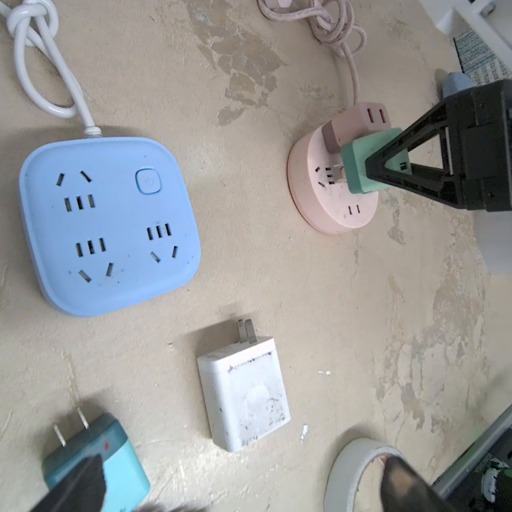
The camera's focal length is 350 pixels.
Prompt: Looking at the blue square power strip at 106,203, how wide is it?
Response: approximately 3.8 inches

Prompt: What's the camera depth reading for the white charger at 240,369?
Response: approximately 9.2 inches

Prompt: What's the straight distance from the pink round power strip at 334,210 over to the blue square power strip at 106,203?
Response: approximately 7.8 inches

